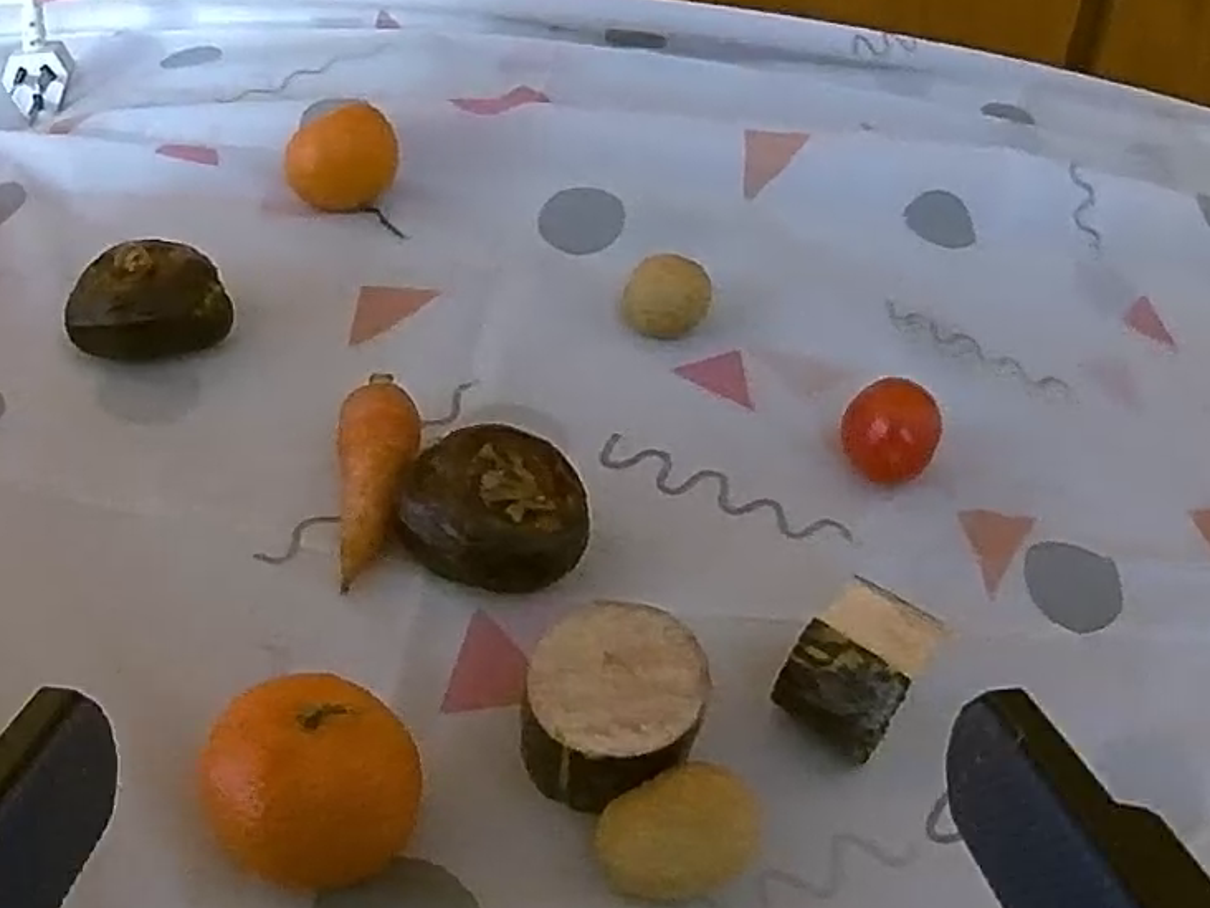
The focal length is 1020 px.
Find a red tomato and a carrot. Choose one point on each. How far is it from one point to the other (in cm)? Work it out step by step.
Red tomato: at (888, 427), depth ≈ 25.1 cm
Carrot: at (376, 473), depth ≈ 23.5 cm
Gap across the image ≈ 12.9 cm
Depth gap = 25.1 - 23.5 = 1.6 cm
Straight-line distance = √(gap across the image² + depth gap²) = √(12.9² + 1.6²) = 13.0 cm
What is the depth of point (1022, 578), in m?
0.23
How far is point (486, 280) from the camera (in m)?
0.32
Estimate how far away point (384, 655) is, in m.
0.21
